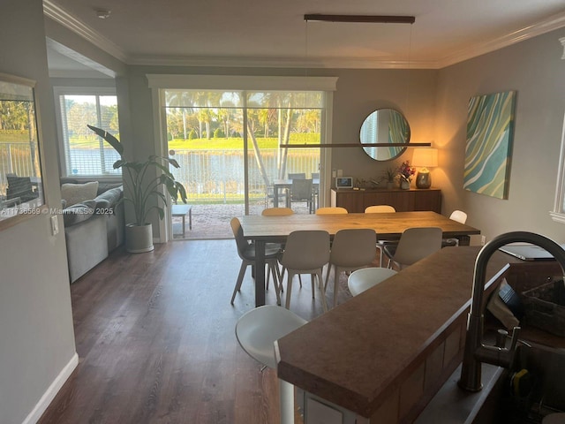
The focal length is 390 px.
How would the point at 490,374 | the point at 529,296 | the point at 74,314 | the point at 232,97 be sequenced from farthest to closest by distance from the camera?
the point at 232,97
the point at 74,314
the point at 529,296
the point at 490,374

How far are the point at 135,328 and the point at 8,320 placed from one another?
4.50 feet

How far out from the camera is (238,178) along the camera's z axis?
6035 mm

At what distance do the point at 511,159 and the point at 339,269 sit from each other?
2.34 metres

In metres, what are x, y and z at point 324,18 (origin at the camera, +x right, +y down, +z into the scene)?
(0.38, -1.76, 3.52)

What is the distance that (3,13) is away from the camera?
1930 millimetres

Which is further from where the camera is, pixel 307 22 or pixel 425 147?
pixel 425 147

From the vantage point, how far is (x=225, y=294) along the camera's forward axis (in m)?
3.93

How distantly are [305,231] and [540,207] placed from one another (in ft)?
8.00

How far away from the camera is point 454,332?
1174 mm

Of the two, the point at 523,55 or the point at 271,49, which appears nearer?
the point at 523,55

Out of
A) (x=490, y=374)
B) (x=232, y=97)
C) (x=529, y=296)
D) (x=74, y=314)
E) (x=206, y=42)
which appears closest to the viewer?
(x=490, y=374)

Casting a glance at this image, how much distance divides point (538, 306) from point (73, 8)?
3869 mm

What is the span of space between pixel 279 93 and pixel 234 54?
0.88 m

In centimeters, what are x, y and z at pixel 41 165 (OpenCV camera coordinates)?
(-140, -27, 227)

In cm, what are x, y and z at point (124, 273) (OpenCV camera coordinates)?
(-186, 72, 456)

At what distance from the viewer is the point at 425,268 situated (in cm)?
146

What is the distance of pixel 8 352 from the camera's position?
6.38 ft

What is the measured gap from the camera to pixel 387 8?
10.9 ft

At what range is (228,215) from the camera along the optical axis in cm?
633

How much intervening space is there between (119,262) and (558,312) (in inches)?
186

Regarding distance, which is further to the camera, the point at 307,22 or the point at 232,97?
the point at 232,97

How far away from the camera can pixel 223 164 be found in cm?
596
